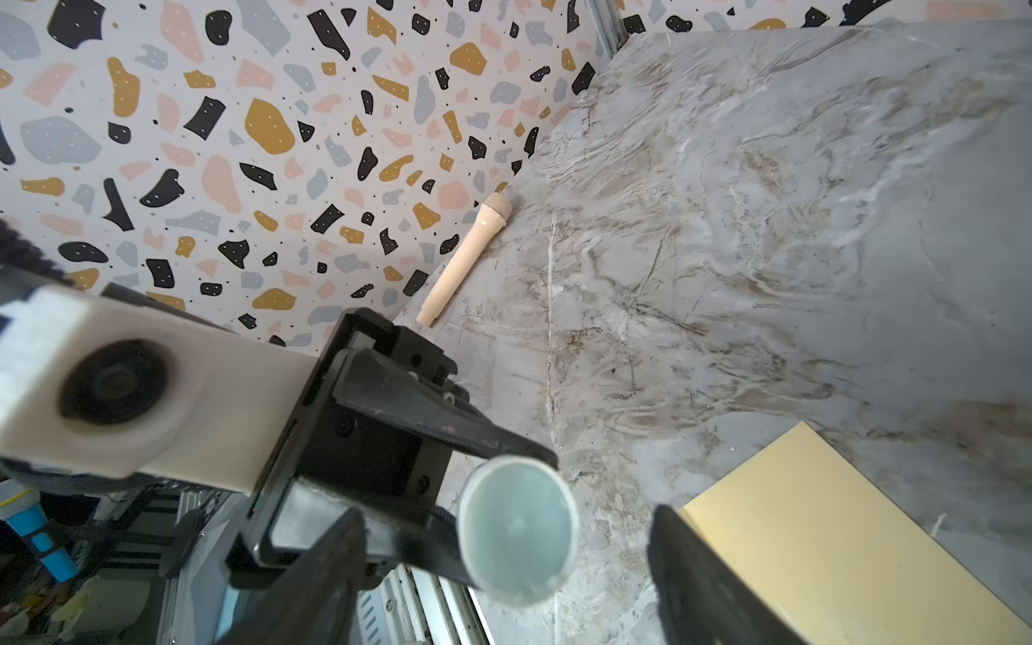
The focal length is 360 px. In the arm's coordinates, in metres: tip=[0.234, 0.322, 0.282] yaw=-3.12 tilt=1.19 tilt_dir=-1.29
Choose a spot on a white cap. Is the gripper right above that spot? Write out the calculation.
White cap: pixel (516, 527)
Going straight down, the gripper lands at: (508, 527)
Offset right in the image ≈ 0.001 m
Offset up in the image ≈ 0.000 m
Image right, in the arm's axes = (cos(yaw), sin(yaw)) = (cos(-3.12), sin(-3.12)) = (-1.000, -0.022)
Image up, in the arm's axes = (-sin(yaw), cos(yaw)) = (0.022, -1.000)
Move = offset right * image right + offset up * image up = 0.001 * (-1.000, -0.022) + 0.000 * (0.022, -1.000) = (-0.001, 0.000) m
New position = tip + move = (0.234, 0.322) + (-0.001, 0.000) = (0.233, 0.322) m
Length of the move = sqrt((-0.001)^2 + 0.000^2) = 0.001 m
Lined up (within 0.02 m)? 0.001 < 0.02, so yes
